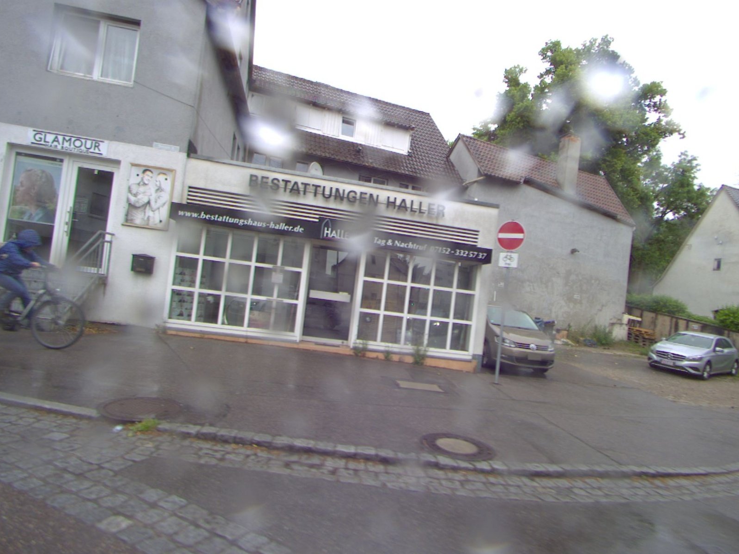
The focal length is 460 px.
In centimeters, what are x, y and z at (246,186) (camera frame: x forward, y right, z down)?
(1021, -268, -190)

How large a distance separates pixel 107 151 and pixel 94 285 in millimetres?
2727

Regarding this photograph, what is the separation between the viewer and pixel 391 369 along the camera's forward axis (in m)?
9.70

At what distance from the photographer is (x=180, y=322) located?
31.3ft

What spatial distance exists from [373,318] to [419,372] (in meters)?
1.78

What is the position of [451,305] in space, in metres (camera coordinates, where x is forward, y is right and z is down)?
(10.24, 1.87, 0.64)

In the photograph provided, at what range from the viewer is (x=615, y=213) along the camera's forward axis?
74.4 ft

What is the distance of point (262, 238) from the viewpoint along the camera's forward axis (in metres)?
10.5

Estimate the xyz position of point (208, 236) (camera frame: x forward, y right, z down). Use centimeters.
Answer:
(1029, -353, -86)

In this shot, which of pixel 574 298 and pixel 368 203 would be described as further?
pixel 574 298

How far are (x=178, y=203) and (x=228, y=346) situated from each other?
125 inches

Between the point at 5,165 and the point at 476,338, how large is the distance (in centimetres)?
1053

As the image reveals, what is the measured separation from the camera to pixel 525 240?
9035 mm

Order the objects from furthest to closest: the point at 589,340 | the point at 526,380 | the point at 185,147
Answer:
the point at 589,340, the point at 526,380, the point at 185,147

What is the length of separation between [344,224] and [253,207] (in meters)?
2.10

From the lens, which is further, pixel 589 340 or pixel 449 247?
pixel 589 340

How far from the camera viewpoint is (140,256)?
9.74 m

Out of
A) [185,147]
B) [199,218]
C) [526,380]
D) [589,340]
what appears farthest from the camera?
[589,340]

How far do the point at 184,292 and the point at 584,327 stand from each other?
1935 cm

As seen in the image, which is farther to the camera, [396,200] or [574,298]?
[574,298]

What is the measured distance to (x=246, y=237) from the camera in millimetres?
10405

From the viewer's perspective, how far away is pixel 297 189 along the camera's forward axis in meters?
10.2

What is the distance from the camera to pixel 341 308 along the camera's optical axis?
48.4 feet
